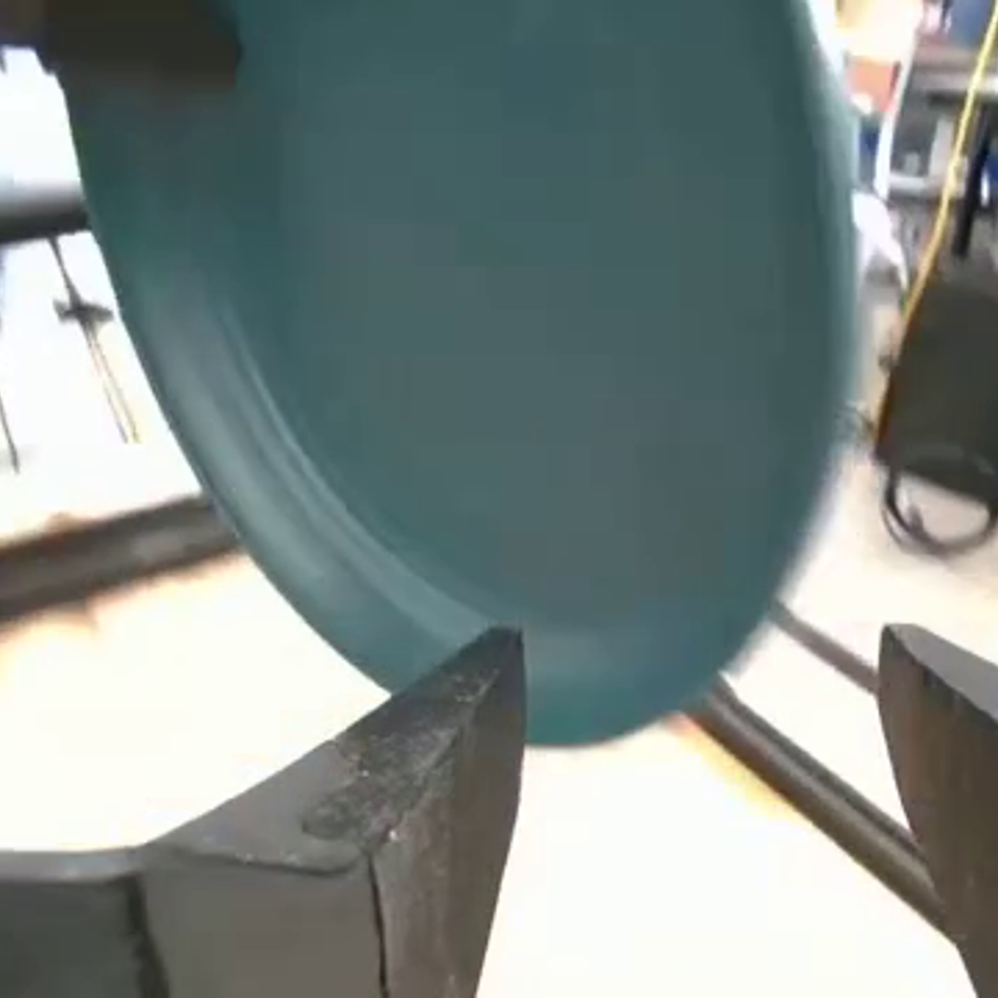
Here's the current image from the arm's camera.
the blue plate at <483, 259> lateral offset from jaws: 3.8 centimetres to the left.
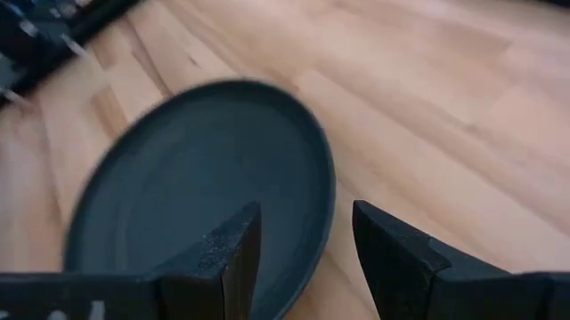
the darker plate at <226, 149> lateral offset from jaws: 5.4 centimetres to the left.
